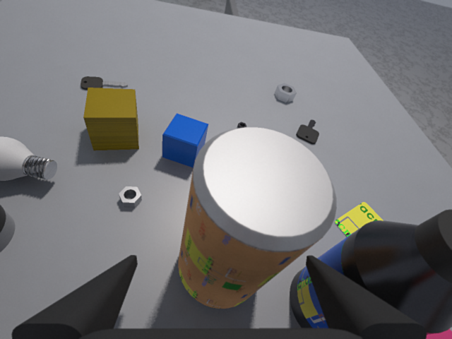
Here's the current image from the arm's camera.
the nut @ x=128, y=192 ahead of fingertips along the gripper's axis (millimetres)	76
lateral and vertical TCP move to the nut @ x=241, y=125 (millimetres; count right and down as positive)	[+24, -54]
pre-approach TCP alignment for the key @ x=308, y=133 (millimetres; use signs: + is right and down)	[+112, -42]
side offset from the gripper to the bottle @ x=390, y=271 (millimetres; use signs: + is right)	+80
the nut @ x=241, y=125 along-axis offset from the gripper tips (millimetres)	185
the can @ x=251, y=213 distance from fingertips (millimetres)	71
